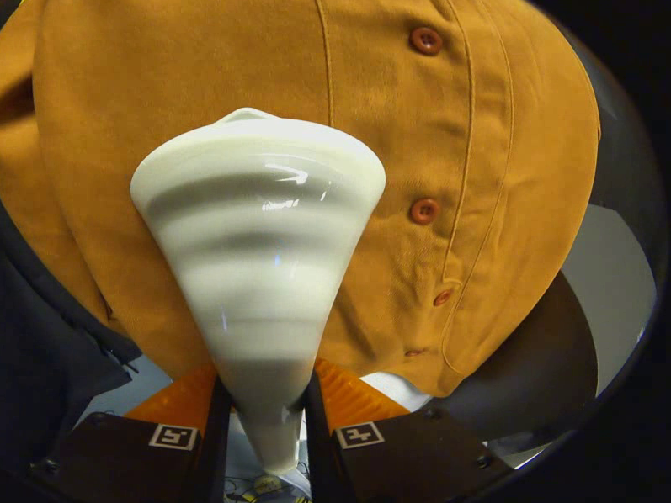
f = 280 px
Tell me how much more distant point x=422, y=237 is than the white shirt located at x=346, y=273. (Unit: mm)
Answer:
Not found
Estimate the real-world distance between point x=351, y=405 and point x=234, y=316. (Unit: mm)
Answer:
Approximately 63 mm
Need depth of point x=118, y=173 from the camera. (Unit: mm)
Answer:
Approximately 85 mm
